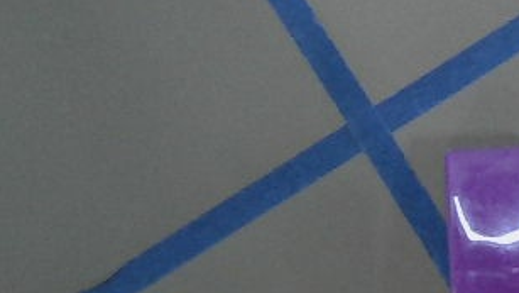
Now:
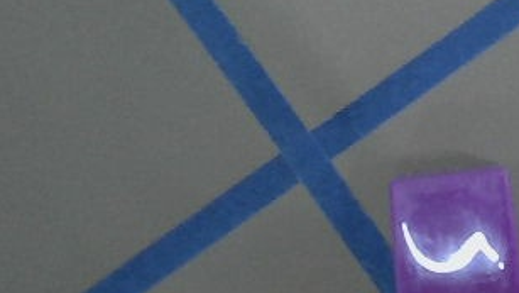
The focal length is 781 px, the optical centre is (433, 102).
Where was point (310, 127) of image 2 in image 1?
[375, 102]
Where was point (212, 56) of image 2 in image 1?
[289, 33]
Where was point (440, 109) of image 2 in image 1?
[494, 92]
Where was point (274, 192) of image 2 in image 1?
[339, 159]
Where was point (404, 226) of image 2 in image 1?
[456, 196]
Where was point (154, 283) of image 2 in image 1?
[226, 235]
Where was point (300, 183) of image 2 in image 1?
[363, 152]
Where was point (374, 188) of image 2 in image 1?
[429, 161]
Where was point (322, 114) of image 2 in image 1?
[386, 90]
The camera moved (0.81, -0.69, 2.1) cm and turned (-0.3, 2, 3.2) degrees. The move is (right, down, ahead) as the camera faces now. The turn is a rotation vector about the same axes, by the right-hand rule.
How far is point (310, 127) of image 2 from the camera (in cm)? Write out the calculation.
In image 1: (375, 102)
Lens distortion: small
Without the rotation = (375, 102) rotated by (0.3, -2, -3.2) degrees = (347, 102)
Disparity in x = 347 - 310 = 37 px
Pixels from centre = 347 - 433 = -86 px
Depth = (focal length · move right - pixels from centre · move ahead) / disparity = (781 · 0.81 - (-86) · 2.1) / 37 = (632.61 - (-180.6)) / 37 = 813.21 / 37 = 22.0 cm
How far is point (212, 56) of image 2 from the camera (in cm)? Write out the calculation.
In image 1: (289, 33)
Lens distortion: small
Without the rotation = (289, 33) rotated by (0.3, -2, -3.2) degrees = (257, 37)
Disparity in x = 257 - 212 = 45 px
Pixels from centre = 257 - 433 = -176 px
Depth = (focal length · move right - pixels from centre · move ahead) / disparity = (781 · 0.81 - (-176) · 2.1) / 45 = (632.61 - (-369.6)) / 45 = 1002.21 / 45 = 22.3 cm
